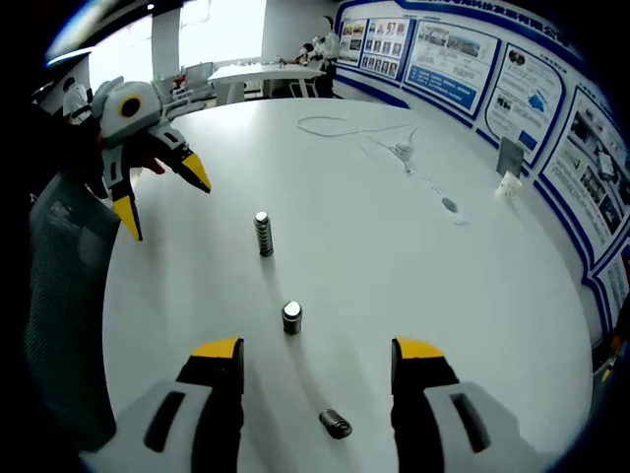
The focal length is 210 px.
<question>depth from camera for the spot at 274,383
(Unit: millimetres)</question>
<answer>150 mm.</answer>
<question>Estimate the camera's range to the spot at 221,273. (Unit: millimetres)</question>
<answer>209 mm.</answer>
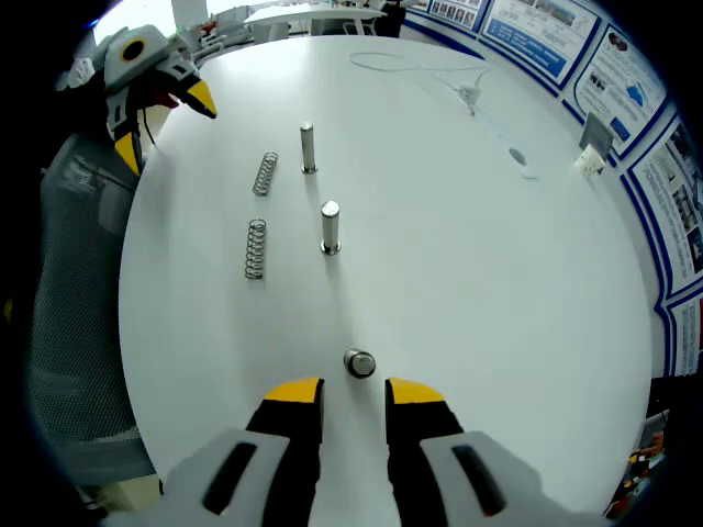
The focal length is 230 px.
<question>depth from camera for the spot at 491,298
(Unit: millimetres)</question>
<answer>195 mm.</answer>
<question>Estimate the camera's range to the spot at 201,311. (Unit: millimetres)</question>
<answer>166 mm.</answer>
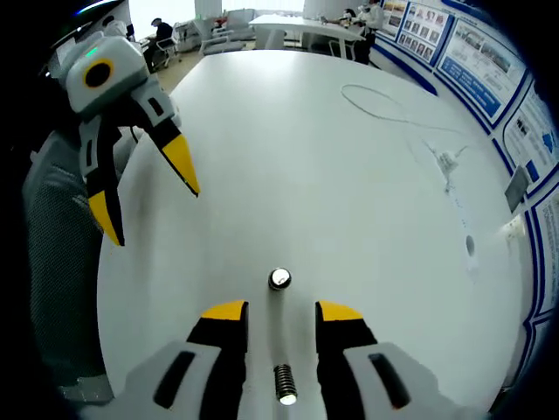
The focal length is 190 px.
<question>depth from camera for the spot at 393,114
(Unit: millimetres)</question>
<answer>315 mm.</answer>
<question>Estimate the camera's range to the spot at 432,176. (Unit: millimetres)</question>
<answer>248 mm.</answer>
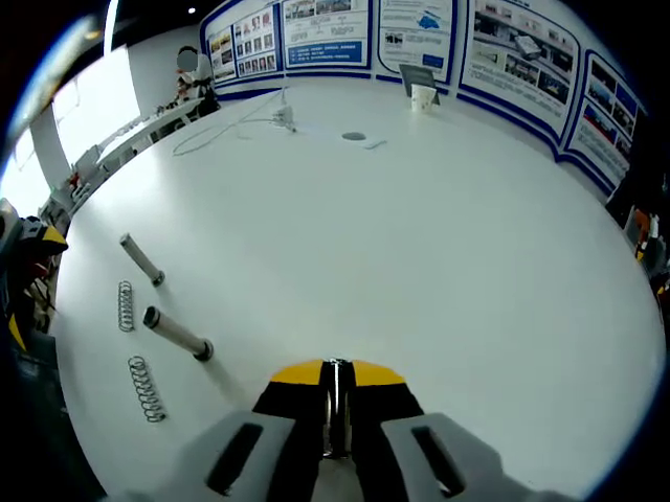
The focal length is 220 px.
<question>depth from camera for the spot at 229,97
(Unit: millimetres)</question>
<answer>2760 mm.</answer>
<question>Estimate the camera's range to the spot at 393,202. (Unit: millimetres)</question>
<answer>214 mm.</answer>
